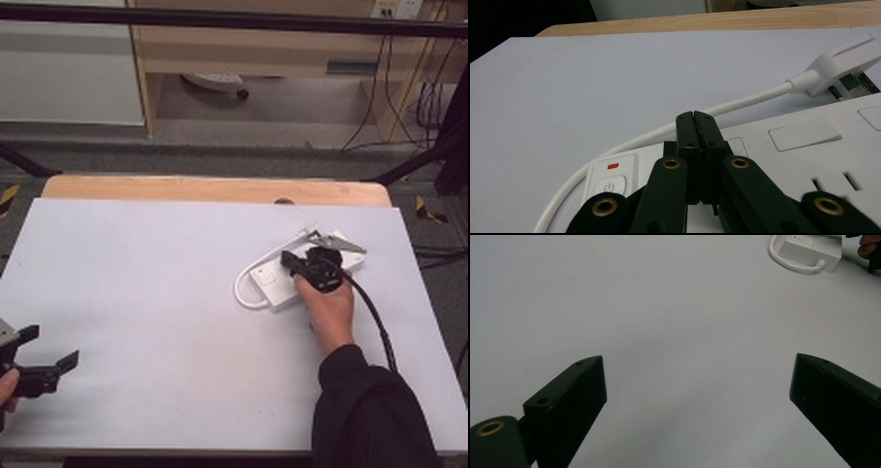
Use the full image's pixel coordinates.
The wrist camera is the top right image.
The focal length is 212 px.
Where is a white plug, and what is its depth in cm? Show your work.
Pixel: (838, 59)
Edges: (826, 51), (840, 76)
Size in the image = √((840 − 826)² + (76 − 51)²) = 29 px
True size ≈ 1.7 cm
Distance = focal length × true size ÷ size in the image = 212 × 1.7 ÷ 29 = 12.4 cm
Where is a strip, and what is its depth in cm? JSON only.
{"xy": [805, 132], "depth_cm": 10.4}
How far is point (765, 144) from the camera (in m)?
0.106
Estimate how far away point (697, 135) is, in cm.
8.4
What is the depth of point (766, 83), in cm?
17.1
